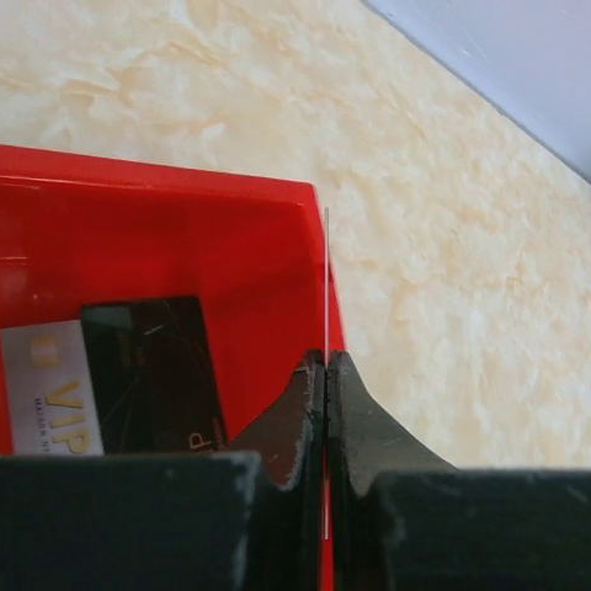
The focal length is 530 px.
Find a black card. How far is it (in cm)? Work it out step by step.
Position in the image: (154, 382)
Edges: (92, 387), (212, 367)
Size in pixels = √((212 − 92)² + (387 − 367)²) = 122 px
Actual size ≈ 5.2 cm
Distance from the camera = focal length × actual size ÷ size in pixels = 530 × 5.2 ÷ 122 = 22.6 cm
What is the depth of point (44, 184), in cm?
14.3
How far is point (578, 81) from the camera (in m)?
0.513
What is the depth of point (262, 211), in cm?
19.3
